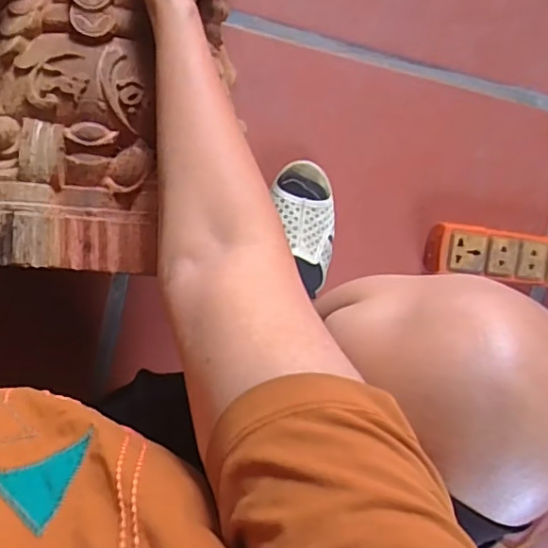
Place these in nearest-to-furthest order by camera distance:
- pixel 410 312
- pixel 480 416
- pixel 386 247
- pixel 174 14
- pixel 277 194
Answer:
pixel 480 416 → pixel 410 312 → pixel 174 14 → pixel 277 194 → pixel 386 247

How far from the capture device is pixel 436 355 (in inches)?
9.72

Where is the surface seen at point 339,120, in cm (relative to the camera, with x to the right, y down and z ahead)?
(7.5, -18.3, 68.5)

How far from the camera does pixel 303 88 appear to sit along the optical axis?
665mm

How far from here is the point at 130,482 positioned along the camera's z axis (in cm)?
25.4

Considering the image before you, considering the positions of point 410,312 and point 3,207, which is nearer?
point 410,312

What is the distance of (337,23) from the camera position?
697 millimetres

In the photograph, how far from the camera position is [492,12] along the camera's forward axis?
2.361 feet

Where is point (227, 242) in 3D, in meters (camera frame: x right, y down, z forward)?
(-0.026, -0.017, 0.307)

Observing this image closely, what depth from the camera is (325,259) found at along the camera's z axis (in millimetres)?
653

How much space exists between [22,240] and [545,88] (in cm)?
65.1

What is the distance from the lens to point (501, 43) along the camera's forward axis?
2.385 ft

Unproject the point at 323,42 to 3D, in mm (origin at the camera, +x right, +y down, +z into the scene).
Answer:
(56, -269, 666)

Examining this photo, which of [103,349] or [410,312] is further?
[103,349]

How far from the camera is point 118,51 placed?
425mm

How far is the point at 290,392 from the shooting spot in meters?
0.231

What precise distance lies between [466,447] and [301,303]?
0.094m

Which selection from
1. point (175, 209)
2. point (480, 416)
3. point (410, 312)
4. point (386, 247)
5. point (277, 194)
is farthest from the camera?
point (386, 247)

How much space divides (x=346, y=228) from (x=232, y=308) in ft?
1.488

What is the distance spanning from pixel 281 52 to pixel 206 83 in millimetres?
323

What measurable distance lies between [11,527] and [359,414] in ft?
0.616

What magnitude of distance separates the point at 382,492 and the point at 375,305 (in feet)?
0.374

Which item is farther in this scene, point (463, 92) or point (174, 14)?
point (463, 92)
